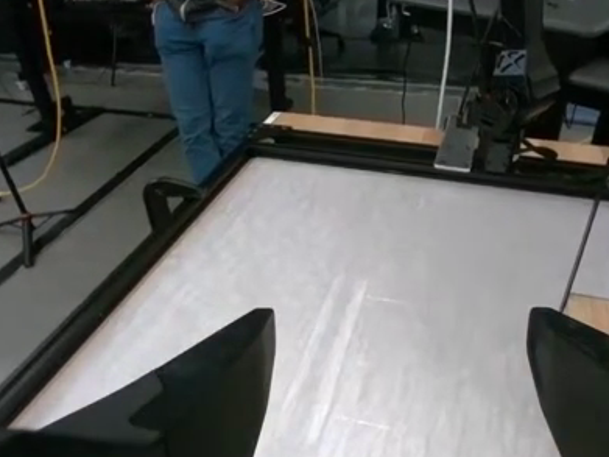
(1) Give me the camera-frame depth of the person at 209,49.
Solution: Around 1.804 meters
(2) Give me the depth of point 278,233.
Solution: Around 0.625 meters
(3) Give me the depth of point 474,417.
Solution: Around 0.395 meters
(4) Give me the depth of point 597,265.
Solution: Around 0.535 meters
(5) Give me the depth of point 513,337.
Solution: Around 0.460 meters
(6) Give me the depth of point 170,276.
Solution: Around 0.569 meters
